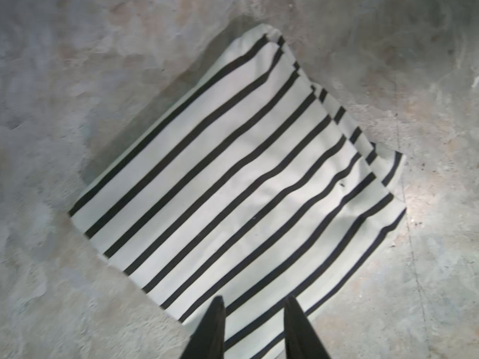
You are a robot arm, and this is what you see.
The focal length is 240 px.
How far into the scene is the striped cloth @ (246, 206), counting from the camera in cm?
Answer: 20.0 cm
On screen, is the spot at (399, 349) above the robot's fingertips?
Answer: no
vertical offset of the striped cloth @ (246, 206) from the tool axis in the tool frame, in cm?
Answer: 2.7 cm down
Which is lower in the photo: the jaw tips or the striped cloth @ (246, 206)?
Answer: the jaw tips
